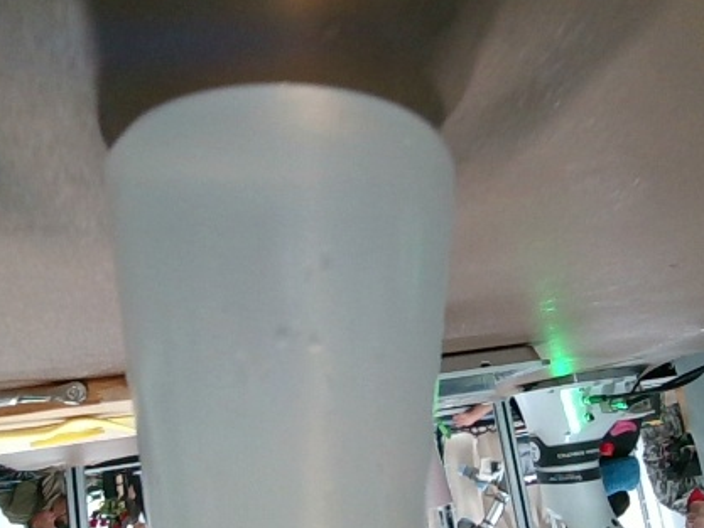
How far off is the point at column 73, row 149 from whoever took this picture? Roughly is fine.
~13 cm
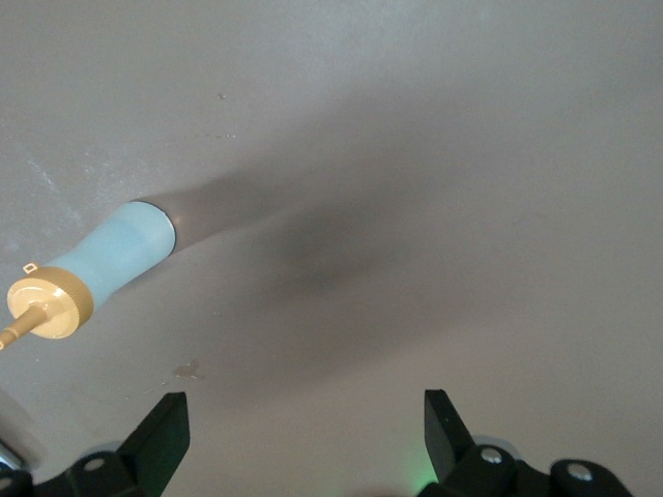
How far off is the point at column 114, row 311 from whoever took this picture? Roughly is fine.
~48 cm
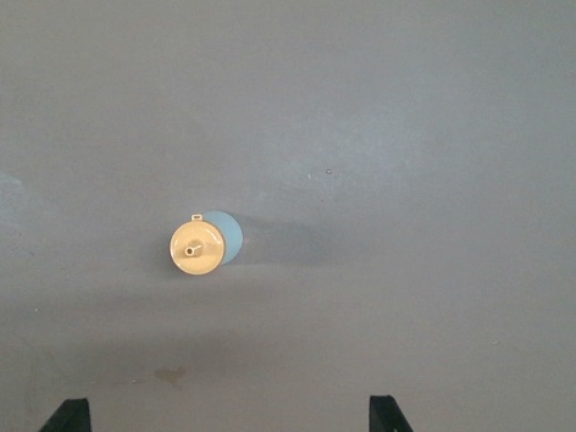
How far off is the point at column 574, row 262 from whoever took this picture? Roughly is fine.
~63 cm
